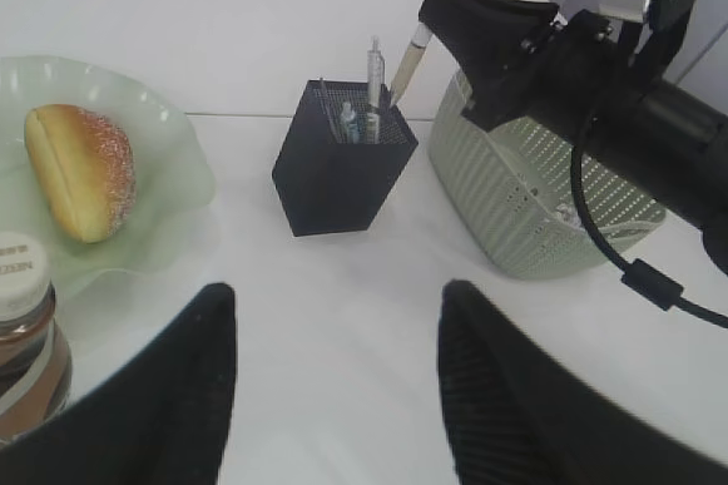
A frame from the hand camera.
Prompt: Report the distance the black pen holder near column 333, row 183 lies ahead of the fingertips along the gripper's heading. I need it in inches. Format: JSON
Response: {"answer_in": 12.9}

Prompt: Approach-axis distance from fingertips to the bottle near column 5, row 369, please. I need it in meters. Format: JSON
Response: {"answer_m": 0.106}

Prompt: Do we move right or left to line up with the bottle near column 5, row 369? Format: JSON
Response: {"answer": "left"}

